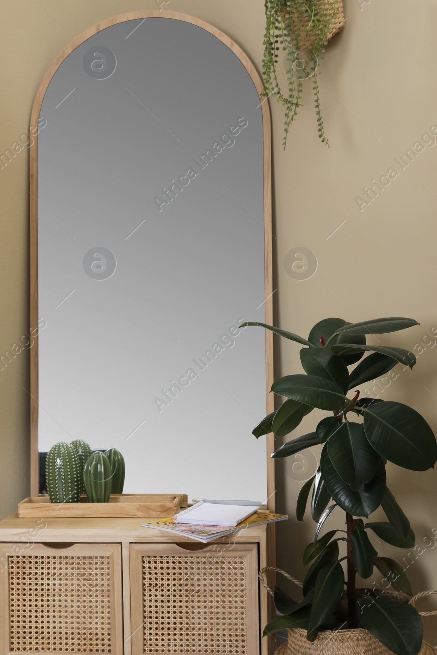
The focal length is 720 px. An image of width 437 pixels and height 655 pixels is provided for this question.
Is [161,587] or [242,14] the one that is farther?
[242,14]

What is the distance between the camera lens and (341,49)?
7.55ft

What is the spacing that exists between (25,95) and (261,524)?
1687 millimetres

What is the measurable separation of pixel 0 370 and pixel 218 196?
0.96 m

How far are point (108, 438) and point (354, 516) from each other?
0.91 m

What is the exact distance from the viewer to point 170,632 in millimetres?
2004

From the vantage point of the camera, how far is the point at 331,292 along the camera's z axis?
2325 millimetres

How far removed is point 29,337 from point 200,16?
1.32 m

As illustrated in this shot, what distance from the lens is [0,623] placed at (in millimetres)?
2020

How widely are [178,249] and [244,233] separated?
230mm

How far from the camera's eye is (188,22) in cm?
257

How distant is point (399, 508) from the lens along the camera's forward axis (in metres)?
1.85

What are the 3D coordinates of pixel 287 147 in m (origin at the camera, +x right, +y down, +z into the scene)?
(0.23, -0.61, 2.47)

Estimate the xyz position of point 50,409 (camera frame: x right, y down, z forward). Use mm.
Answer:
(-576, 283, 2442)

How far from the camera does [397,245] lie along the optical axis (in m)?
2.15

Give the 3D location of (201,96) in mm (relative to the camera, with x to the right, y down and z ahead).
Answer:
(-60, -793, 2520)

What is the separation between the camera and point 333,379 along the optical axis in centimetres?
182

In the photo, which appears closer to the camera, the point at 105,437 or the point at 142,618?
the point at 142,618

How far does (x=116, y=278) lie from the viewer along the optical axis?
2.47 meters

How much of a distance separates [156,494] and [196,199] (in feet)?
3.30
